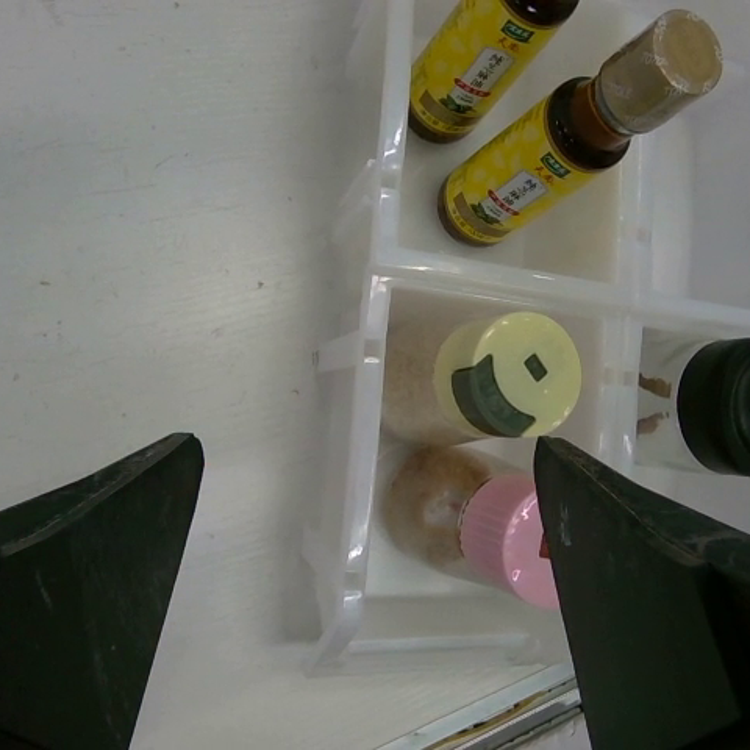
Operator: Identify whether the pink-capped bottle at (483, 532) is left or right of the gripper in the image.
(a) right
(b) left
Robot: (a)
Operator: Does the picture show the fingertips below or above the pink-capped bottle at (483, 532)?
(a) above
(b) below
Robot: (a)
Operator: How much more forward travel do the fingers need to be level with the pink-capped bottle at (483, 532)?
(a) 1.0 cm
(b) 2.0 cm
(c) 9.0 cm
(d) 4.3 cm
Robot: (b)
